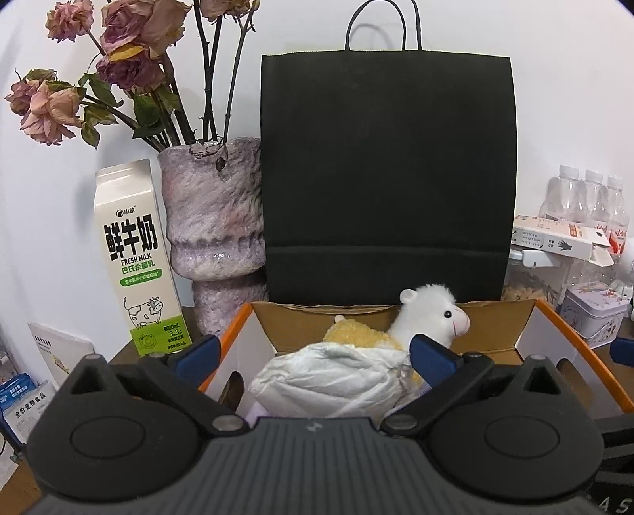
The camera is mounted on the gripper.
farther from camera: the white crumpled cloth seen at (329, 382) or the black paper bag seen at (388, 178)? Answer in a sentence.
Answer: That's the black paper bag.
I want the one farther from the camera, the plush alpaca seen at (432, 317) or the open cardboard box seen at (495, 323). Answer in a sentence.
Answer: The more distant is the open cardboard box.
distance from camera to the spot at (302, 196) in centimeters? Roughly is fine. Tell me briefly.
Answer: Approximately 28 centimetres.
How far away from the viewer does the milk carton seen at (135, 254) sit in centimeters? Roughly is fine. Tell me briefly.
Answer: 28 centimetres from the camera.
What's the z-distance of the spot at (335, 75) from the camera in centimeters? Roughly is fine. Tell me briefly.
Answer: Estimated at 24 centimetres.
